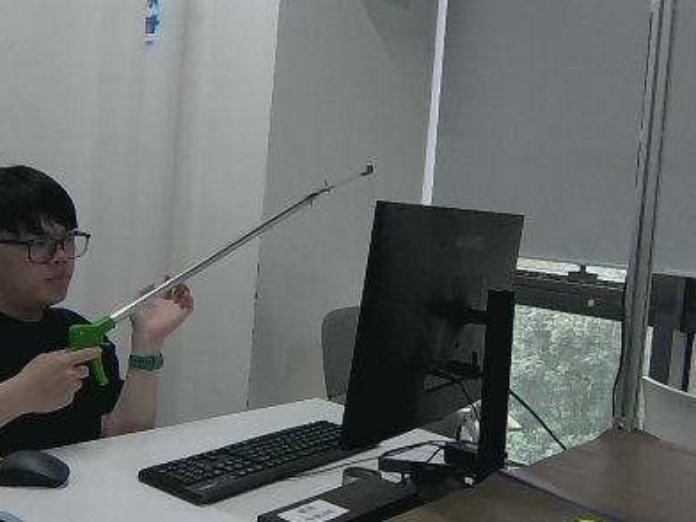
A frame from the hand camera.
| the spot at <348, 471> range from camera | 1.2 m |
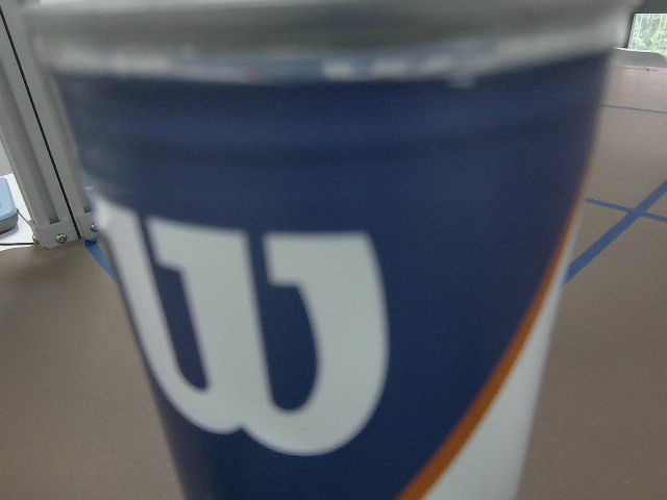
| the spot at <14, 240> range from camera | 0.5 m |
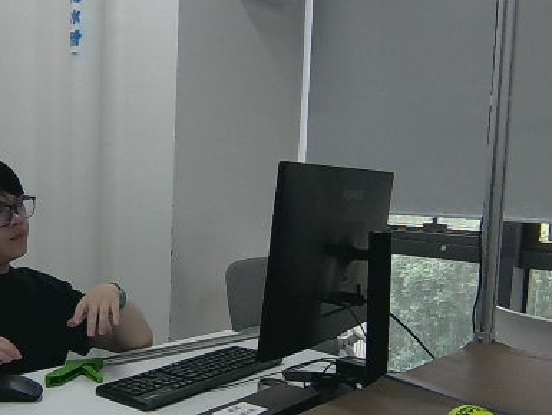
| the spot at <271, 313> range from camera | 1.0 m |
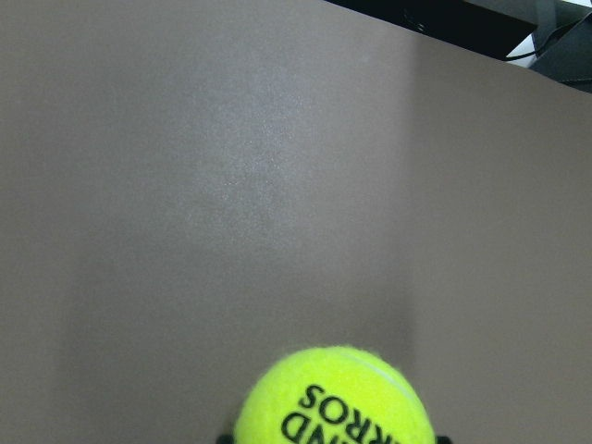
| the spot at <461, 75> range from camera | 0.3 m |
